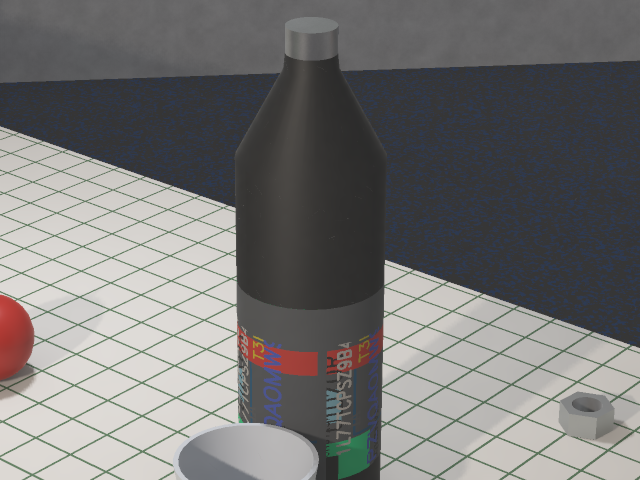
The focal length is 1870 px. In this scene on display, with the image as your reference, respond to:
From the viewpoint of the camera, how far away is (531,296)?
355.5cm

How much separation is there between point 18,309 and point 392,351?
270 mm

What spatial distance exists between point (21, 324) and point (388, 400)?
0.850 ft

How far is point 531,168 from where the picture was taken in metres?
4.146

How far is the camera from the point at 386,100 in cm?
454.2

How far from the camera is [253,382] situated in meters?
1.105

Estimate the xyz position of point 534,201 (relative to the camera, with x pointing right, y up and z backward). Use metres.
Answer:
(0.457, 0.082, -3.976)

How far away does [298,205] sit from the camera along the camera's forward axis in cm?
104.2

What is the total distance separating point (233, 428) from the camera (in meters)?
1.102

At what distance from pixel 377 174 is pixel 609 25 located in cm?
382.1

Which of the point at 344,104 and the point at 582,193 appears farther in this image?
the point at 582,193

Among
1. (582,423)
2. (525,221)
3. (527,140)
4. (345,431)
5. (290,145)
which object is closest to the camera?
(290,145)

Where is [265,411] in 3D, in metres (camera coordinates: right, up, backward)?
(-0.032, -0.102, -1.105)

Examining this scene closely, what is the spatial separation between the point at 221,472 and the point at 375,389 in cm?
10.4

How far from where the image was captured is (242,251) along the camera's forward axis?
1.080m

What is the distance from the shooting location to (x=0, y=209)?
1.587 meters

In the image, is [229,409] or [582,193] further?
[582,193]
